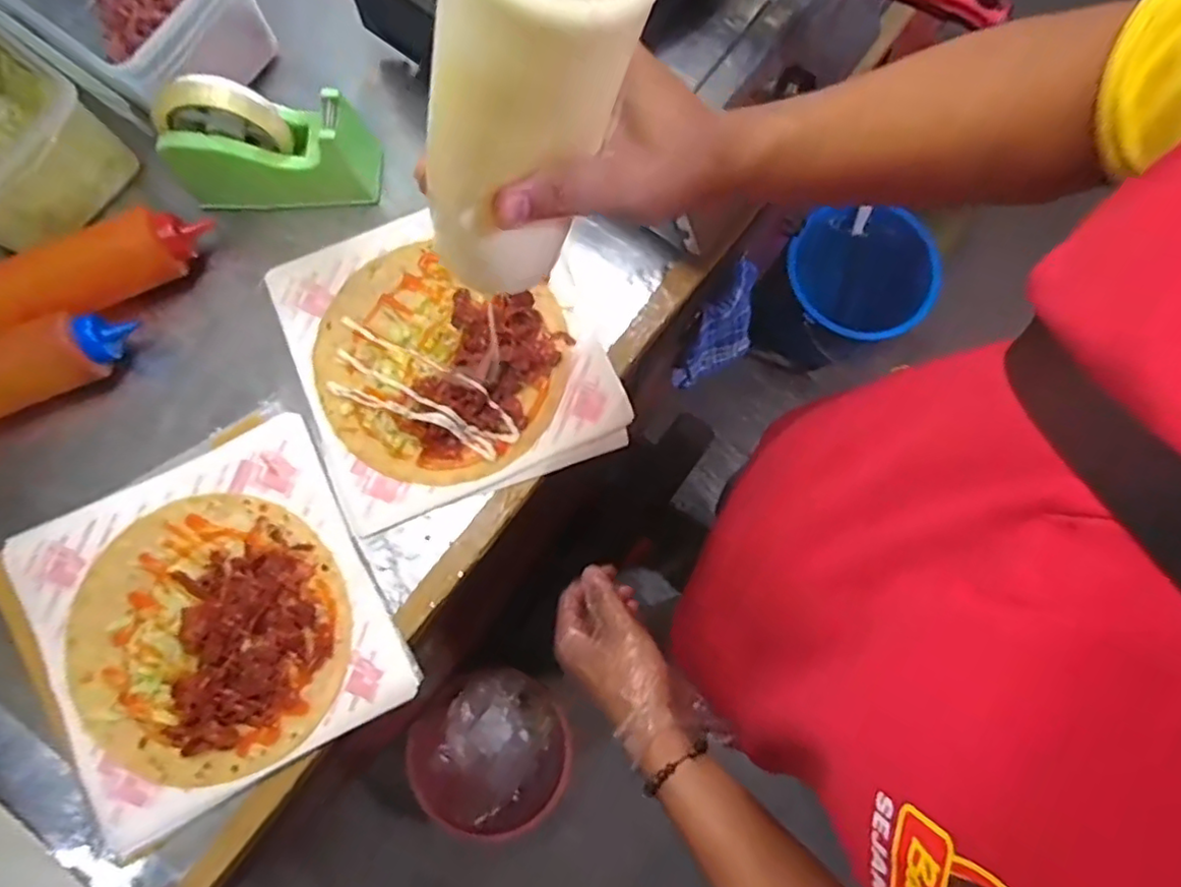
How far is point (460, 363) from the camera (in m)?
0.53
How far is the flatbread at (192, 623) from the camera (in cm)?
49.2
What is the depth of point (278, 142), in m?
0.50
